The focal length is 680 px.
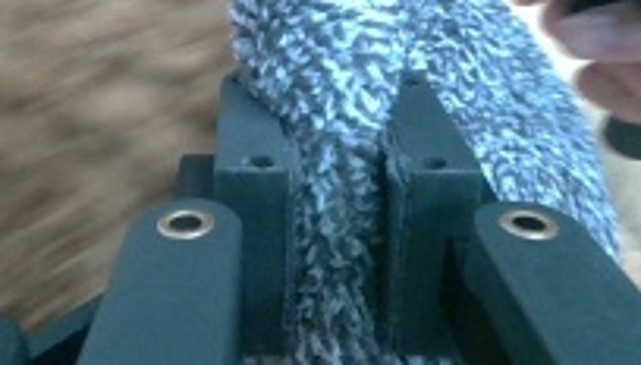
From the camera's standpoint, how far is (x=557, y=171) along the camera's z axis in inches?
4.43

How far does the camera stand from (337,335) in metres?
0.093

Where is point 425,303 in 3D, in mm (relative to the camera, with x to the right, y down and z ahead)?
(13, 15, 88)

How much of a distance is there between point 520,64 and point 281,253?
0.060 metres

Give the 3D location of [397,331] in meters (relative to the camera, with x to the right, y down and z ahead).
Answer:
(0.010, 0.019, 0.089)

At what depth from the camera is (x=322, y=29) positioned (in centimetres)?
9.4

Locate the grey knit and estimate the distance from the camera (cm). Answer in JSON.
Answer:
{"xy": [350, 70], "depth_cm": 9.3}

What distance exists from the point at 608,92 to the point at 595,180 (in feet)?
0.465

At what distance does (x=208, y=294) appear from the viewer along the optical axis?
0.213 feet

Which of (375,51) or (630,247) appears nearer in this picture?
(375,51)

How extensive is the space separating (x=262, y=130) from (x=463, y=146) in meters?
0.026

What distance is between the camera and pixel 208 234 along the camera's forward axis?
2.91 inches

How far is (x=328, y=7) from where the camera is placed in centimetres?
9.5

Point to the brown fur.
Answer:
[4, 23]

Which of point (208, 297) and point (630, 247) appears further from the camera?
point (630, 247)

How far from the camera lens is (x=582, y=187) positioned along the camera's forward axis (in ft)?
0.376

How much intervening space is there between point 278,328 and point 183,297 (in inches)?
0.99

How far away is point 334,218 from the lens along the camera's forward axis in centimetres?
9.1

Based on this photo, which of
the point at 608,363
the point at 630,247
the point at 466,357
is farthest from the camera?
the point at 630,247
